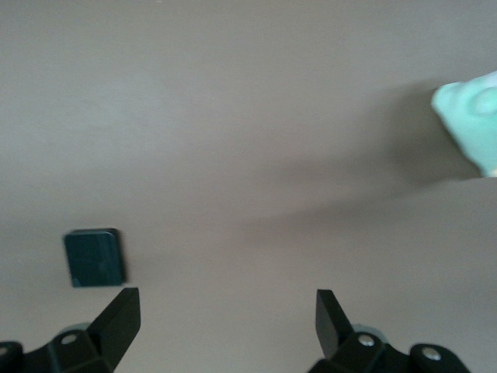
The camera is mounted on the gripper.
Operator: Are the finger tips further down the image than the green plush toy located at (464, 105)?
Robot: yes
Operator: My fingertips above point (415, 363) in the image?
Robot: yes
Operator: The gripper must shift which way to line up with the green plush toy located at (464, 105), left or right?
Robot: right
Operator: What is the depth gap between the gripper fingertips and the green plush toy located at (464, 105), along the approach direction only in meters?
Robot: approx. 0.162m
